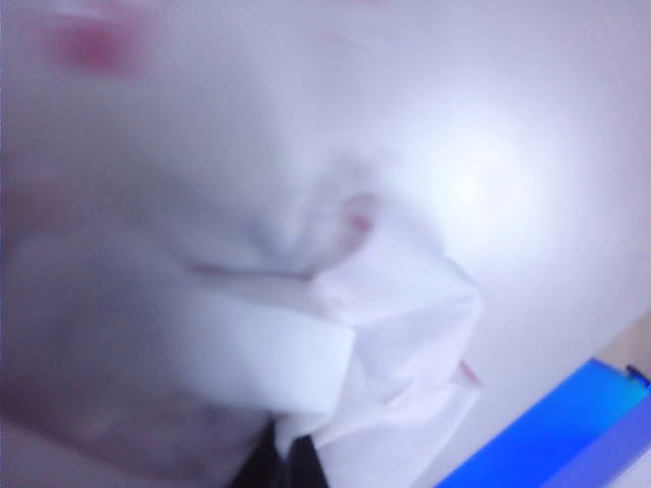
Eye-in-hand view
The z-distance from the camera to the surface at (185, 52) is 8.0 cm.
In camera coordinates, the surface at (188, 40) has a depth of 7.9 cm.
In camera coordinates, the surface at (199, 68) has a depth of 8.2 cm.
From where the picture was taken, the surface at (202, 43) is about 8.0 cm away.
